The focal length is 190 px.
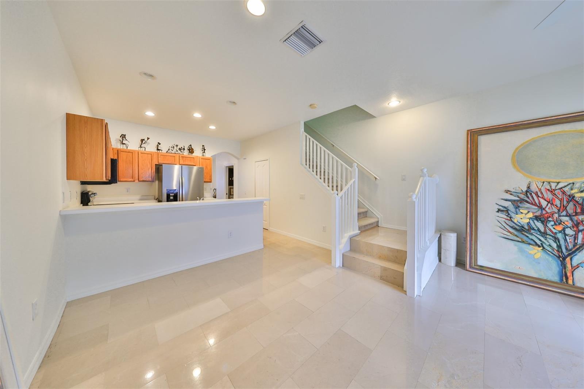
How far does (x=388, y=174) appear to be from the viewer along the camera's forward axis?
4109mm

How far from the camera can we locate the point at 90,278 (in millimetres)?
2312

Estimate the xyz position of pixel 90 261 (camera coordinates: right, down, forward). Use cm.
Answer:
(-246, 82, 231)

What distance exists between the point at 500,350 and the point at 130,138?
6.73 m

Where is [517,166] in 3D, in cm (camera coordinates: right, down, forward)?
(315, -39, 264)

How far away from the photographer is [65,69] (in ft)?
6.74

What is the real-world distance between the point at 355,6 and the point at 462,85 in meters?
2.36

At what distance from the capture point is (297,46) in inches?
80.2

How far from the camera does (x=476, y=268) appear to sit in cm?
288

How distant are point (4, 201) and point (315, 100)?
347 cm

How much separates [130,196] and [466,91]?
23.2 feet

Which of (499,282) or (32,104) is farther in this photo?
(499,282)

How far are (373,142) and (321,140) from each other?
5.57 feet

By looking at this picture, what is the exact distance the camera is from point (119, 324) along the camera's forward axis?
70.7 inches

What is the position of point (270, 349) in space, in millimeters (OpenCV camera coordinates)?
(-173, 1256, 1529)

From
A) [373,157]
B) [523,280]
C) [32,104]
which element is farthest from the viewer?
[373,157]

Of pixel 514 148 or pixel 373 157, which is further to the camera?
pixel 373 157

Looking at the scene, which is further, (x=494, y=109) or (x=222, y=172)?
(x=222, y=172)

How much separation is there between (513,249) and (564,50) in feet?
8.03

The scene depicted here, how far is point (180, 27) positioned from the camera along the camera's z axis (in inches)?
71.5

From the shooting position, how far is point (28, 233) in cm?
131

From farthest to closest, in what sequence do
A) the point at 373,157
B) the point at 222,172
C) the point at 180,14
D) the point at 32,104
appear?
the point at 222,172
the point at 373,157
the point at 180,14
the point at 32,104

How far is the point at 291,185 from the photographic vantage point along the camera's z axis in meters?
4.70
